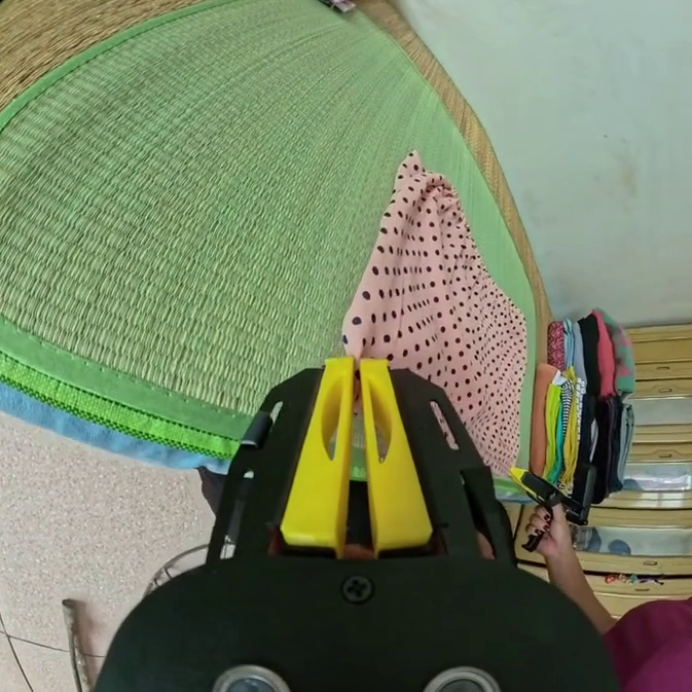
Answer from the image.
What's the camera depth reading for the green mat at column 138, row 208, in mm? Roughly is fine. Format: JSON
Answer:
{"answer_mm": 125}
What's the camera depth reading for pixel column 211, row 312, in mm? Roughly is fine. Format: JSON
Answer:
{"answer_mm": 155}
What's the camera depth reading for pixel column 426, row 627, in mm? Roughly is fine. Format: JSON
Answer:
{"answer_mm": 35}
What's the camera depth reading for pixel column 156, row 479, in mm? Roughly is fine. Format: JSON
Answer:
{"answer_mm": 553}
